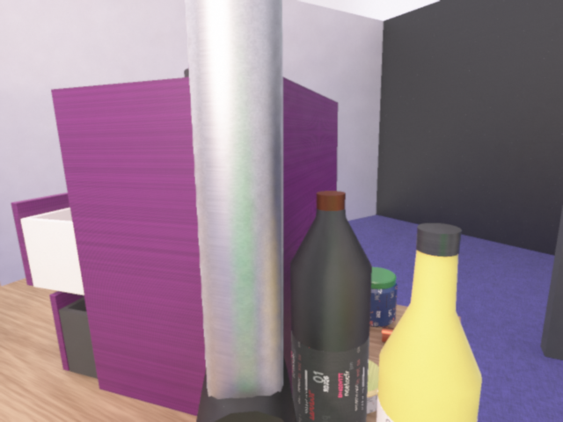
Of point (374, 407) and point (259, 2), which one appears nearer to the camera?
point (259, 2)

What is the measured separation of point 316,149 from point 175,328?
327 mm

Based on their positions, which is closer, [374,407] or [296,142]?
[296,142]

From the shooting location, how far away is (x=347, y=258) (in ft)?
1.103

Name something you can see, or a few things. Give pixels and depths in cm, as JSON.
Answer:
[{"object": "bottle", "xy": [430, 343], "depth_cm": 25.0}]

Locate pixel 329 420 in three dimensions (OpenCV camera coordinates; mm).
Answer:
(51, 224, 364)

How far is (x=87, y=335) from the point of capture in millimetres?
518

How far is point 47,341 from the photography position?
0.645m

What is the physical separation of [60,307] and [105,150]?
0.280 meters

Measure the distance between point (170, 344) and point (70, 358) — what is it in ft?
0.712

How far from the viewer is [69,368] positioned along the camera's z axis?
54.9 cm

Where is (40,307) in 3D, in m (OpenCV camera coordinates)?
(-0.549, 0.220, 0.778)

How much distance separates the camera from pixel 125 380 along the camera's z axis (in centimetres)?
49.6

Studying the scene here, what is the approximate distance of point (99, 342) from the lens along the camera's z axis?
0.496 metres

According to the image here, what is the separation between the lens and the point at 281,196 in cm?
25.0

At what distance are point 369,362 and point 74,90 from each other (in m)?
0.544

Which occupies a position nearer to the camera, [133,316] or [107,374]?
[133,316]

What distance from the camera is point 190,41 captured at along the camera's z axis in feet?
0.712
